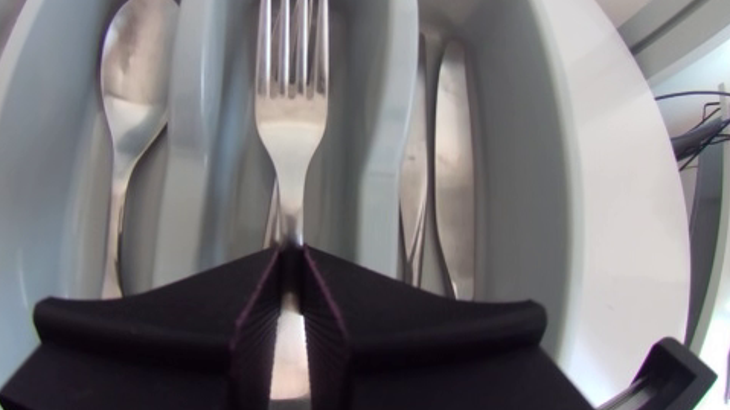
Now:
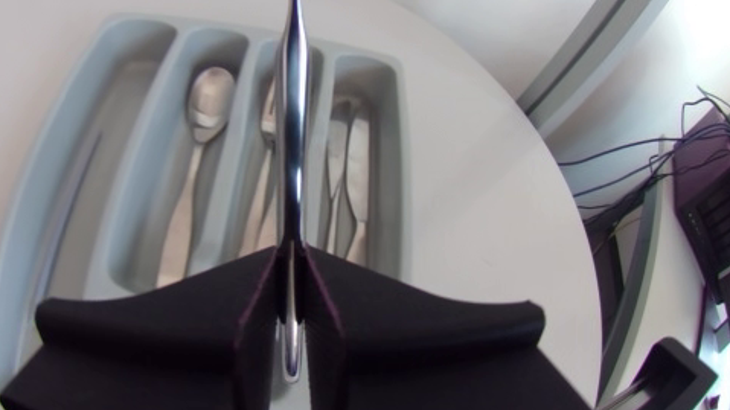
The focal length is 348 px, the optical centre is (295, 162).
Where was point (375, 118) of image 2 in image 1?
[473, 65]
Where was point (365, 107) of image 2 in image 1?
[452, 47]
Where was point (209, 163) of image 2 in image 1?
[150, 207]
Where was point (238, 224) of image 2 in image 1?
hidden
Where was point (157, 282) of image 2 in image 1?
out of view
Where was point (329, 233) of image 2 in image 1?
hidden
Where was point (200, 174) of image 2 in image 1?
[136, 232]
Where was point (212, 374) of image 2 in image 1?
on the gripper
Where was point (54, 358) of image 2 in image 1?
on the gripper
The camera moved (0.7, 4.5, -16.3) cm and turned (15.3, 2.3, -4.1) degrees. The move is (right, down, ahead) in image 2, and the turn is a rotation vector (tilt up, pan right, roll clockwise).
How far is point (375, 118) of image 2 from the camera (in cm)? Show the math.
Same point in image 1: (473, 65)
Lens distortion: too large to triangulate
Depth by eye ~ 31.7 cm
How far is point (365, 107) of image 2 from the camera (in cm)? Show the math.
Same point in image 1: (452, 47)
Lens distortion: too large to triangulate
Depth by eye ~ 32.9 cm
